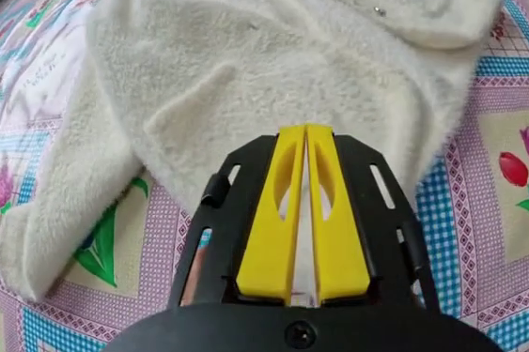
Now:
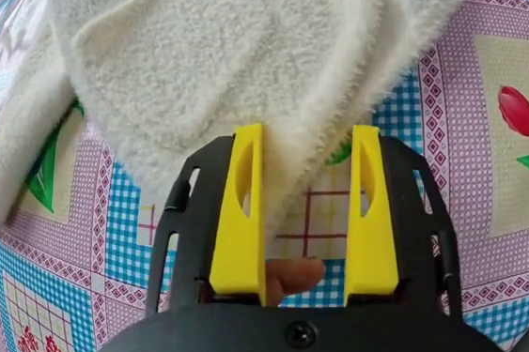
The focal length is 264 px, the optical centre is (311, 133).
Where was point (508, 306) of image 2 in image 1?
[527, 312]
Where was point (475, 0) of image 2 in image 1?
[476, 86]
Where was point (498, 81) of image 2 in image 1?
[498, 149]
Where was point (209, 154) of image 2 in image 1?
moved
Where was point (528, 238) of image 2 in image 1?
out of view
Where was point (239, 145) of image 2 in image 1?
moved
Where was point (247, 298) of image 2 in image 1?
on the gripper
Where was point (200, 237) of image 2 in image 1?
on the gripper
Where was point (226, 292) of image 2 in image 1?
on the gripper
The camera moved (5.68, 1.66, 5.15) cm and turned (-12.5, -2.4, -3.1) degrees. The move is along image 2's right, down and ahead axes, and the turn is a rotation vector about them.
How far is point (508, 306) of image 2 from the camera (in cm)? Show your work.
In image 1: (527, 312)
Lens distortion: too large to triangulate
Depth ~ 12.6 cm
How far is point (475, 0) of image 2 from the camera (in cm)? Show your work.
In image 1: (476, 86)
Lens distortion: too large to triangulate
Depth ~ 18.1 cm
